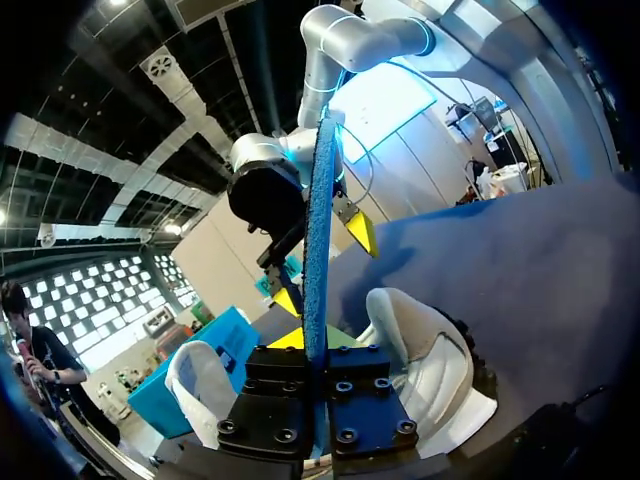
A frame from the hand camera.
Pixel (369, 112) lies at roughly 1.57 m from the camera.
Along the optical axis, pixel (173, 151) lies beyond pixel (159, 122) by 0.86 m.
Looking through the camera, pixel (166, 357) is about 2.34 m away.
